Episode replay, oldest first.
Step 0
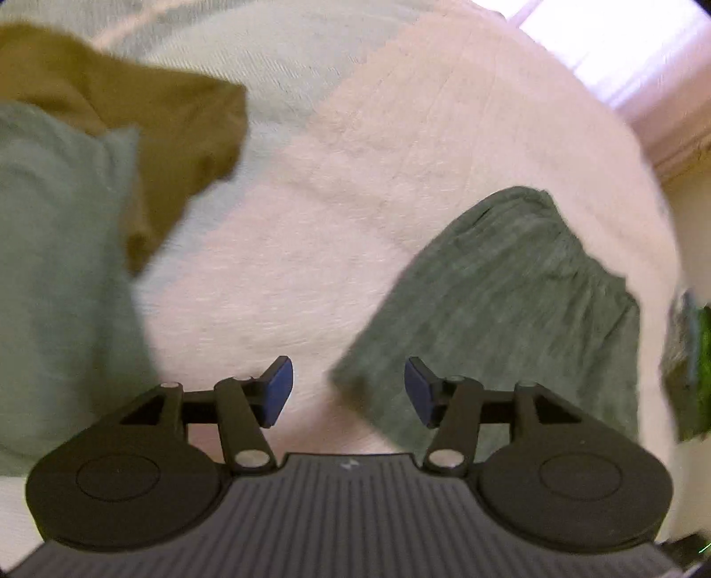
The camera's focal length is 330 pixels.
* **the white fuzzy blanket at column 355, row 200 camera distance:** 26 cm
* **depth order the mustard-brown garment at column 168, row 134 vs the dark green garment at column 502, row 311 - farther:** The dark green garment
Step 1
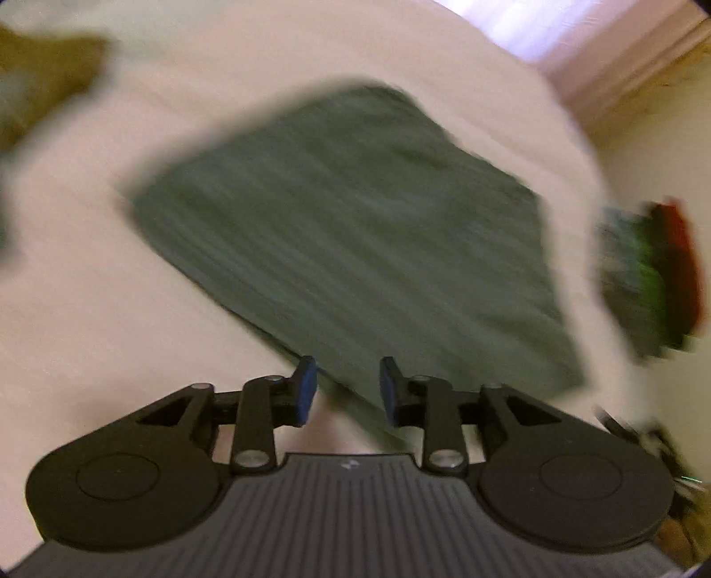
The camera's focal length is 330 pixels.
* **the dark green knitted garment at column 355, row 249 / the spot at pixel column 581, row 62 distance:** 178 cm
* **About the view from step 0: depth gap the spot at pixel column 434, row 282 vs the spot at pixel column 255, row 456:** 19 cm
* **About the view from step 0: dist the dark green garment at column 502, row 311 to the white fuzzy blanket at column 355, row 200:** 16 cm
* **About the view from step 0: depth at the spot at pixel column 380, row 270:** 25 cm
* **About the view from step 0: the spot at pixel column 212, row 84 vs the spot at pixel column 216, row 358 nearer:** The spot at pixel column 216, row 358
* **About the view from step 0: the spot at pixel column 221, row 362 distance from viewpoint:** 19 cm
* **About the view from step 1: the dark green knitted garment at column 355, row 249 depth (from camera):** 27 cm
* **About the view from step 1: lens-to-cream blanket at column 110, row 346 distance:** 17 cm
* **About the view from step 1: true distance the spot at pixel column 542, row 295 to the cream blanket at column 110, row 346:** 45 cm
